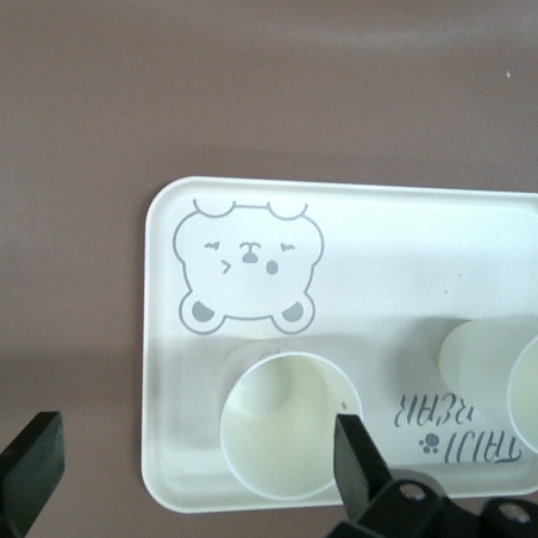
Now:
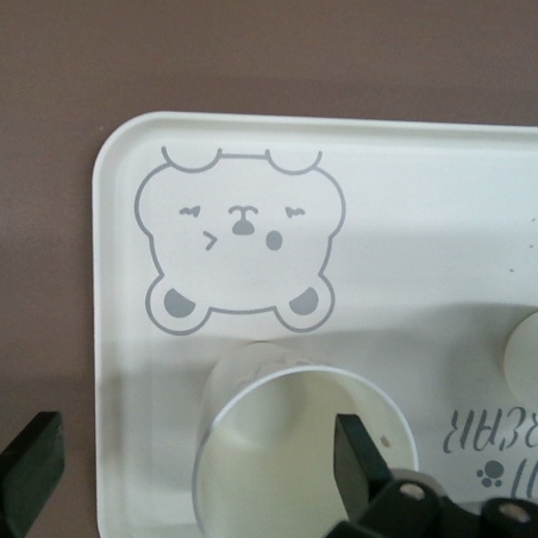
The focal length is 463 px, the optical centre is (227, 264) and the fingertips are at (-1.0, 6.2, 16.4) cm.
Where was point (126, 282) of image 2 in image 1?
[166, 295]
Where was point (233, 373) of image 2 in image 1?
[242, 360]
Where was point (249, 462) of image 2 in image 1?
[251, 428]
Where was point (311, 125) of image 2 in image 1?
[300, 186]
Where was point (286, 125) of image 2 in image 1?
[282, 185]
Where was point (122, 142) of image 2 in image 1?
[166, 196]
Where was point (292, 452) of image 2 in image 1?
[284, 422]
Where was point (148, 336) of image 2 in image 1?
[180, 334]
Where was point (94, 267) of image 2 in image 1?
[145, 284]
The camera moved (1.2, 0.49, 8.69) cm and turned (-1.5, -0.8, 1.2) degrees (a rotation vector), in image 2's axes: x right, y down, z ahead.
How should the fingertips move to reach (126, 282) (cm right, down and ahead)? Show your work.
Match in image 1: (166, 295)
Lens distortion: small
Corrected for the turn = (166, 295) rotated by (1.5, 0.8, -1.2) degrees = (173, 284)
Disparity in x = 173 − 126 = 47 px
Pixels from centre = 173 − 227 = -54 px
Depth = (focal length × move right − pixels from centre × move ahead) / disparity = (463 × 1.2 − (-54) × 8.69) / 47 = (555.6 − (-469.26)) / 47 = 1024.86 / 47 = 21.8 cm
Right of the camera = (x − centre x) × depth / focal length = (126 − 227) × 21.8 / 463 = -4.8 cm
Down from the camera = (y − centre y) × depth / focal length = (282 − 264) × 21.8 / 463 = 0.8 cm
From the fingertips = (right, down, depth) − fingertips = (-4.8, 0.8, 21.8) − (-1.0, 6.2, 16.4) = (-3.8, -5.4, 5.4) cm
Would the fingertips close on that exact spot? no
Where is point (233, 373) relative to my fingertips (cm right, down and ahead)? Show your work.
Match in image 1: (242, 360)
Lens distortion: small
Corrected for the turn = (242, 360) rotated by (1.5, 0.8, -1.2) degrees = (250, 347)
Disparity in y = 347 − 373 = -26 px
Pixels from centre = 347 − 264 = 83 px
Depth = (focal length × move down − pixels from centre × move ahead) / disparity = (463 × 0.49 − 83 × 8.69) / (-26) = (226.87 − 721.27) / (-26) = -494.4 / (-26) = 19.0 cm
Right of the camera = (x − centre x) × depth / focal length = (233 − 227) × 19.0 / 463 = 0.2 cm
Down from the camera = (y − centre y) × depth / focal length = (373 − 264) × 19.0 / 463 = 4.5 cm
From the fingertips = (right, down, depth) − fingertips = (0.2, 4.5, 19.0) − (-1.0, 6.2, 16.4) = (1.2, -1.7, 2.6) cm
Would the fingertips close on that exact spot? no
